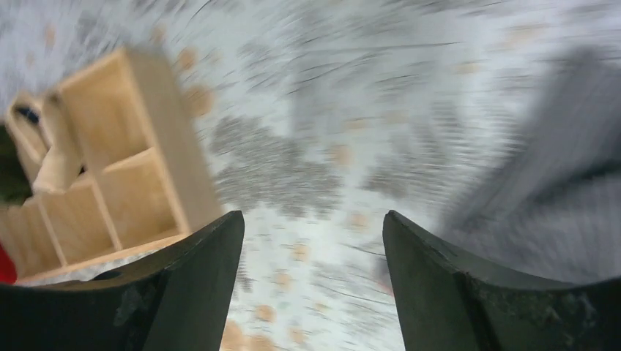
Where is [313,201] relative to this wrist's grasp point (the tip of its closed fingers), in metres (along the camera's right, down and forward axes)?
(0.000, 0.001, 0.123)

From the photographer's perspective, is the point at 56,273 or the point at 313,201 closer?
the point at 313,201

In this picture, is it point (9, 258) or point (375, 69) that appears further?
point (9, 258)

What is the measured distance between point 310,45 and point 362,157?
0.322 feet

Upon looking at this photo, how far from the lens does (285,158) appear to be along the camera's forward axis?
27.3 cm

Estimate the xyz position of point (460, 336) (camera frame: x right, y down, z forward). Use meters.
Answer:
(0.033, 0.036, 0.071)

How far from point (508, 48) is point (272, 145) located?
0.19m

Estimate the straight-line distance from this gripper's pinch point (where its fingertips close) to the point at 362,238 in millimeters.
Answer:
127

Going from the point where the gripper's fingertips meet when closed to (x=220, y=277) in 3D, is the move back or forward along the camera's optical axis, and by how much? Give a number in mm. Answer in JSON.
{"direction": "back", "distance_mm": 35}

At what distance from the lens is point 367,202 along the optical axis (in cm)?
25.9

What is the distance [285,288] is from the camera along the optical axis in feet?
0.96

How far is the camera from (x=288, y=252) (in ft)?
0.94

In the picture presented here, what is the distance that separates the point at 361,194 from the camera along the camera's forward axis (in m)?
0.26

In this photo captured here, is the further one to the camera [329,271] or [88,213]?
[88,213]

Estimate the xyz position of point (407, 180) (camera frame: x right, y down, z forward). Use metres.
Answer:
(0.073, 0.001, 0.247)

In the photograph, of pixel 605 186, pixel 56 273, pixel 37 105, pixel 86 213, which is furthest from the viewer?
pixel 86 213

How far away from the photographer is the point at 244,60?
10.56 inches

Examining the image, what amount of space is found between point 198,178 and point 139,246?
0.08m

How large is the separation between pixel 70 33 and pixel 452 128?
0.37 metres

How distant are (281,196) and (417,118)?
129mm

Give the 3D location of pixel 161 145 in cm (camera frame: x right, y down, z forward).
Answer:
(-12.0, -2.6, 24.8)

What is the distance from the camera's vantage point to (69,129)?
0.26m

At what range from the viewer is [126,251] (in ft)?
0.89

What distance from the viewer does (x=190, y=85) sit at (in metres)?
0.29

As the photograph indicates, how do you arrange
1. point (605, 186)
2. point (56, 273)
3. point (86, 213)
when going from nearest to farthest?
1. point (605, 186)
2. point (56, 273)
3. point (86, 213)

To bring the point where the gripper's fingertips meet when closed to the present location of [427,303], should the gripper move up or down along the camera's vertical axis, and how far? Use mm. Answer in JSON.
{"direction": "down", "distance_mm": 18}

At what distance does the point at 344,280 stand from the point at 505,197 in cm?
14.3
